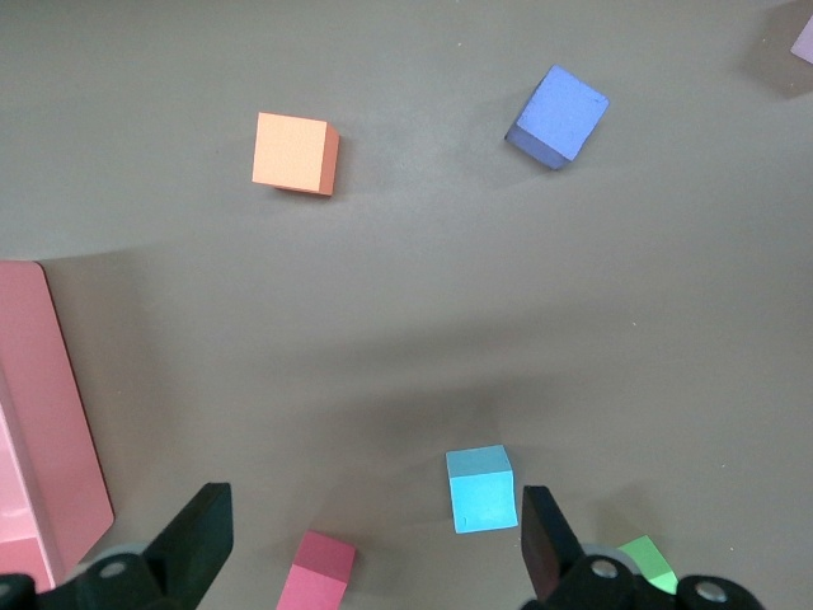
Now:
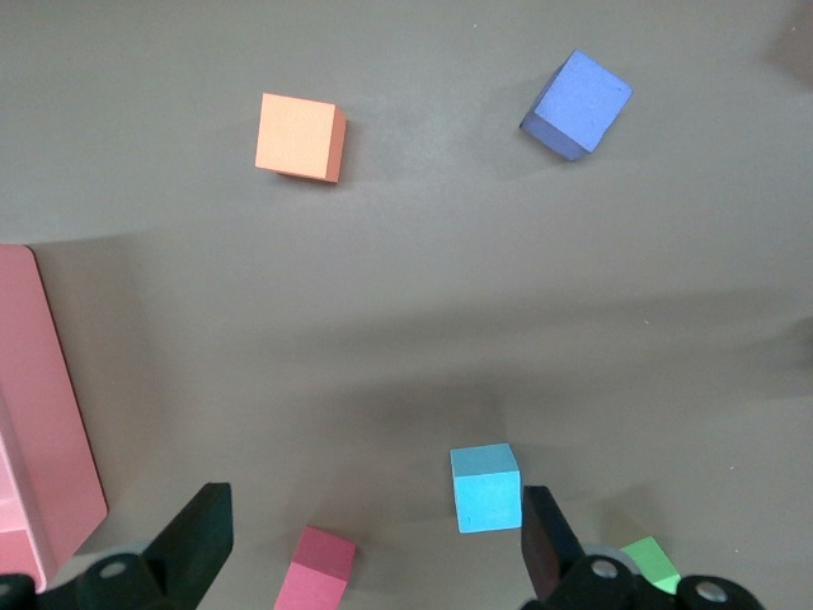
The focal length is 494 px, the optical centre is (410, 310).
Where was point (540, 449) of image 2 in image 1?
[534, 450]
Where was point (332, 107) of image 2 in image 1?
[324, 124]
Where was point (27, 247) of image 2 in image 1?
[37, 263]
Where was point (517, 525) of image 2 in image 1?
[513, 525]
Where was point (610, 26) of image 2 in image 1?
[588, 41]
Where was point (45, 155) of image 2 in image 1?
[53, 176]
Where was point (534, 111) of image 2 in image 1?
[516, 123]
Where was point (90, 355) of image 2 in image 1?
[97, 366]
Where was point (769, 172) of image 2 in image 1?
[747, 176]
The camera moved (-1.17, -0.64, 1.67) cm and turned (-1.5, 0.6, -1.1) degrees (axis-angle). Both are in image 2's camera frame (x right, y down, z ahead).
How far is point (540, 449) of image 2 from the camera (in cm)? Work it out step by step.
In image 1: (534, 450)
Lens distortion: small
Without the rotation = (534, 450) rotated by (1.5, -0.6, 1.1) degrees = (525, 438)
Shift in x = 525 - 540 = -15 px
Pixels from centre = 525 - 410 = 115 px
Depth = (focal length · move right - pixels from centre · move ahead) / shift = (494 · (-1.17) - 115 · 1.67) / (-15) = (-577.98 - 192.05) / (-15) = -770.03 / (-15) = 51.3 cm
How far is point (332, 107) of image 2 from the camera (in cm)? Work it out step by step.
In image 1: (324, 124)
Lens distortion: small
Without the rotation = (324, 124) rotated by (1.5, -0.6, 1.1) degrees = (321, 107)
Shift in x = 321 - 332 = -11 px
Pixels from centre = 321 - 410 = -89 px
Depth = (focal length · move right - pixels from centre · move ahead) / shift = (494 · (-1.17) - (-89) · 1.67) / (-11) = (-577.98 - (-148.63)) / (-11) = -429.35 / (-11) = 39.0 cm
